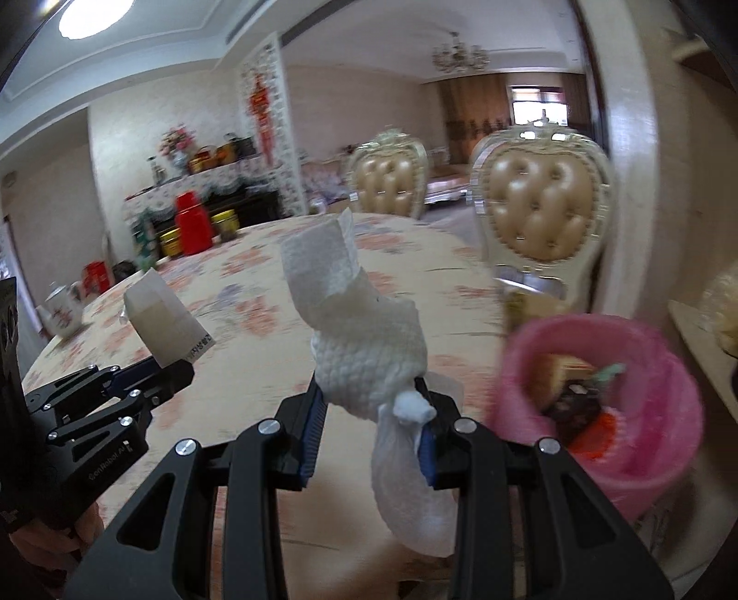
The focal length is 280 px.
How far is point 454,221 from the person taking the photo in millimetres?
3685

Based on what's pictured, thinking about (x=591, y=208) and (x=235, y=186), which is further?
(x=235, y=186)

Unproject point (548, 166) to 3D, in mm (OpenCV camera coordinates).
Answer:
(588, -449, 714)

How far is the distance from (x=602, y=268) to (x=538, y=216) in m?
0.313

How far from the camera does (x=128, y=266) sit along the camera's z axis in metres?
1.931

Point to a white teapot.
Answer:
[62, 305]

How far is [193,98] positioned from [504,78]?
193.67 inches

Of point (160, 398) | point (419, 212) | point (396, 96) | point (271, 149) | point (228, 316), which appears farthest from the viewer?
point (396, 96)

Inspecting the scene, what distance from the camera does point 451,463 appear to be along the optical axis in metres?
0.065

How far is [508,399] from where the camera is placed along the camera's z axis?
0.657 ft

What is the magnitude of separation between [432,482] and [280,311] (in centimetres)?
39.5

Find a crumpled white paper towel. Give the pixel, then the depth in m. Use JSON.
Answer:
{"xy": [365, 342], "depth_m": 0.107}

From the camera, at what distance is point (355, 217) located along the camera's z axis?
93.9 cm

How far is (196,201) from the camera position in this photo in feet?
2.900

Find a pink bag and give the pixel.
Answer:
(645, 400)

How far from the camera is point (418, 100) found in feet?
14.591

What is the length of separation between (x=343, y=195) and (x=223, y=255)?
8.746ft

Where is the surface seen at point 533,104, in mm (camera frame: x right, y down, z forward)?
(2878, -3486, 3429)

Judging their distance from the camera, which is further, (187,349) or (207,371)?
(207,371)

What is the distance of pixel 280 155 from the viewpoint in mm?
2426
